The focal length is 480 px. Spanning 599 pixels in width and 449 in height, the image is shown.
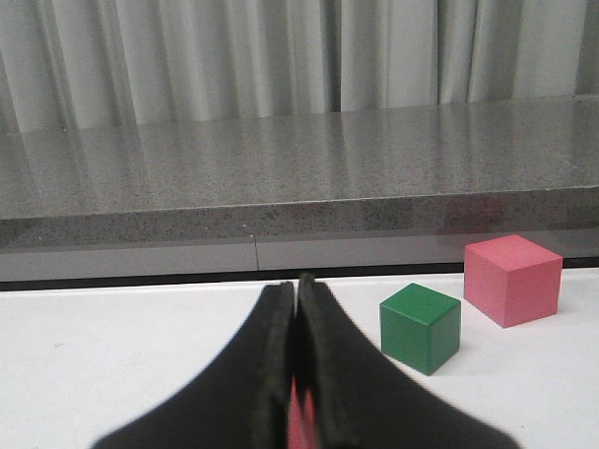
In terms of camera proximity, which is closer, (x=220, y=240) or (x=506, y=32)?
(x=220, y=240)

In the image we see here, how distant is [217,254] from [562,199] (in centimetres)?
38.5

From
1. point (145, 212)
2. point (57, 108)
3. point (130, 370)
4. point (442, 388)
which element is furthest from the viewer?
point (57, 108)

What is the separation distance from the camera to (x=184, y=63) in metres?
1.124

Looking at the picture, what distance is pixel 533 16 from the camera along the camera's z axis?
1.072 meters

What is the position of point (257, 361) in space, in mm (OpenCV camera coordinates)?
(-7, 23, 81)

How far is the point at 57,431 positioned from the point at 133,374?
74 mm

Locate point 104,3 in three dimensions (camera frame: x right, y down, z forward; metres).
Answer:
(-0.449, -0.510, 1.096)

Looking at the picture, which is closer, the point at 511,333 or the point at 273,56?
the point at 511,333

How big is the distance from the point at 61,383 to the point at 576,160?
615 mm

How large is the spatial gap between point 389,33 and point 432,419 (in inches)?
44.06

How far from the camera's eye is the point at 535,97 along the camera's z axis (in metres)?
1.081

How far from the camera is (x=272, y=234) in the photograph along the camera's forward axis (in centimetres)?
55.8

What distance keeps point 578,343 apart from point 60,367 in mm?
467

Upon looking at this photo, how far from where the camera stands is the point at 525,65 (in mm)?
1107

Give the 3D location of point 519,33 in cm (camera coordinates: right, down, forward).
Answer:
(50.1, -43.4, 109.6)

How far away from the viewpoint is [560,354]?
1.370ft

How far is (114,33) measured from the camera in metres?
1.115

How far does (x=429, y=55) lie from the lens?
3.511 ft

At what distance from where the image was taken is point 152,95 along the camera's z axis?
1.152 m

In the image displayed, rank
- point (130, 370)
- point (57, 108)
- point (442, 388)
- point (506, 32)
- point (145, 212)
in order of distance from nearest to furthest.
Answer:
point (442, 388) < point (130, 370) < point (145, 212) < point (506, 32) < point (57, 108)

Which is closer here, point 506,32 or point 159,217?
point 159,217

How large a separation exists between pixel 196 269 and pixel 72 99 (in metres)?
0.797
